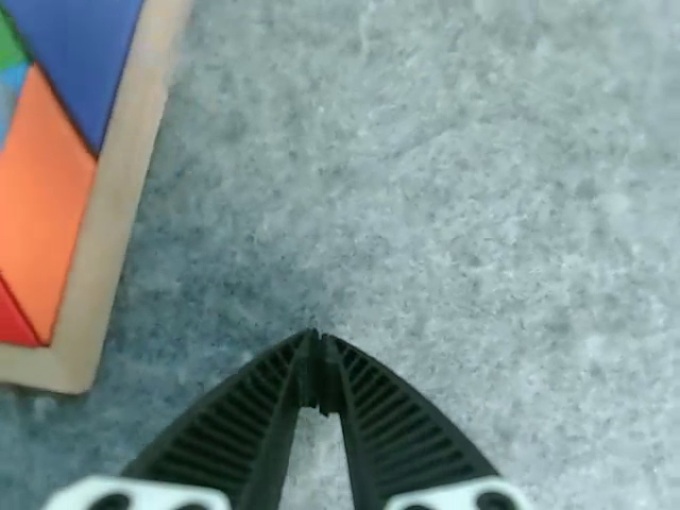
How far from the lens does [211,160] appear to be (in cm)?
13.8

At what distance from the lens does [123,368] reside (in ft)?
0.423

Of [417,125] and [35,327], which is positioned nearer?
[35,327]

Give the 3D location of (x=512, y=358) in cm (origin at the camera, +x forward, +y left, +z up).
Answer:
(13.5, -4.5, -2.9)

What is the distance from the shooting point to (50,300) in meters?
0.124

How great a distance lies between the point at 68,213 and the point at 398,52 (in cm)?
10.4

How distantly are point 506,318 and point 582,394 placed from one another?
1.17 inches

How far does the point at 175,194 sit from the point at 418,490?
0.101 m

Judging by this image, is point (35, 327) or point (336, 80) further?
point (336, 80)

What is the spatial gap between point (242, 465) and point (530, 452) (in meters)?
0.085

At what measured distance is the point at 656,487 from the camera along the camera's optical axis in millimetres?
132

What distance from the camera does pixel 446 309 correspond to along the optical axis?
0.445 ft

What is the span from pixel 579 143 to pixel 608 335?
57 mm

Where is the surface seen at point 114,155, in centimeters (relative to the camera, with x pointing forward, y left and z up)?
(13.3, 6.6, 2.8)

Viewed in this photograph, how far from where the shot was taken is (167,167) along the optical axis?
13.7 cm

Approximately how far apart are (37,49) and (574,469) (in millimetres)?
187

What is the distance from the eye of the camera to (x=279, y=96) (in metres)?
0.141

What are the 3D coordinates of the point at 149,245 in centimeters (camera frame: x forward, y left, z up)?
(13.4, 5.7, 0.3)

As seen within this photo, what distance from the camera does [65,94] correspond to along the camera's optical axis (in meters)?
0.131

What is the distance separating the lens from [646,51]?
5.91 inches
